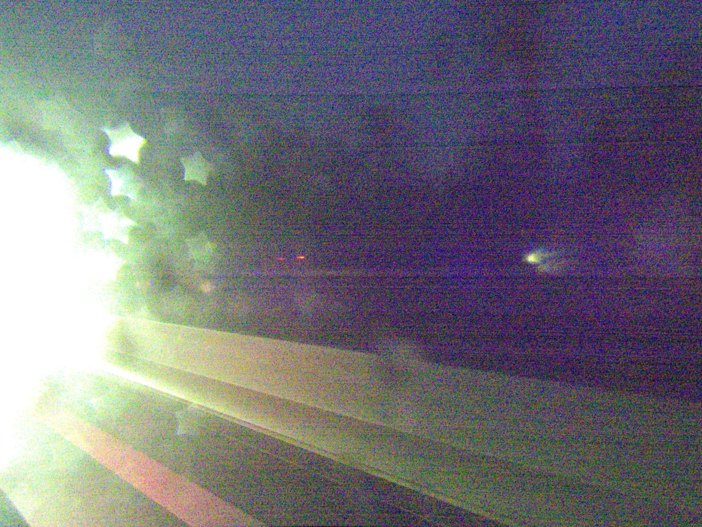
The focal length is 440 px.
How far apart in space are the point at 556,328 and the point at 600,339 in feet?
0.97

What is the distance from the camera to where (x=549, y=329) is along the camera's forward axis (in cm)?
341

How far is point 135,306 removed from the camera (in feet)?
23.0

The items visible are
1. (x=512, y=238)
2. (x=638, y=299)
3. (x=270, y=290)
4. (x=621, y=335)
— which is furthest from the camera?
(x=512, y=238)

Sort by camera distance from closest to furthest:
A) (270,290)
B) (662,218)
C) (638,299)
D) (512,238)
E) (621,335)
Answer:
(621,335)
(638,299)
(270,290)
(662,218)
(512,238)

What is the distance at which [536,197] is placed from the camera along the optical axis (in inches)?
1276

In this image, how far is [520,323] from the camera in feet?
11.7

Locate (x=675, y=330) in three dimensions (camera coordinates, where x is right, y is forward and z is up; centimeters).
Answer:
(213, 301, -43)

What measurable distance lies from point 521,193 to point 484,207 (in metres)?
2.81

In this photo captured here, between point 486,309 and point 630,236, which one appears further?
point 630,236

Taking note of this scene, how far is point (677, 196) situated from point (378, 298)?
28168 millimetres

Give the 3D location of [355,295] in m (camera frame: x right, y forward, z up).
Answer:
(0.04, 5.02, -0.35)

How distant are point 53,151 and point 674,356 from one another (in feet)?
11.3

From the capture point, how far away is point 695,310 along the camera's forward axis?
316 centimetres

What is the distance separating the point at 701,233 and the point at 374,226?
22879 mm

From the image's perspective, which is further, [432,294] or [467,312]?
[432,294]

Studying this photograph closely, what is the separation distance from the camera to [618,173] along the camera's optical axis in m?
27.8

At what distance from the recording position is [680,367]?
8.84ft

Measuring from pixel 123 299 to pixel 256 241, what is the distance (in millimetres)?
46791

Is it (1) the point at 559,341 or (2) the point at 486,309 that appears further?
(2) the point at 486,309

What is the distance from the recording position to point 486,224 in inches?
1233

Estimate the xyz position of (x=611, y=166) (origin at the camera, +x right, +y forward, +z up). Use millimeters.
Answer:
(16072, 28124, 5828)

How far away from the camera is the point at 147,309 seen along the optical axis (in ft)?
22.1
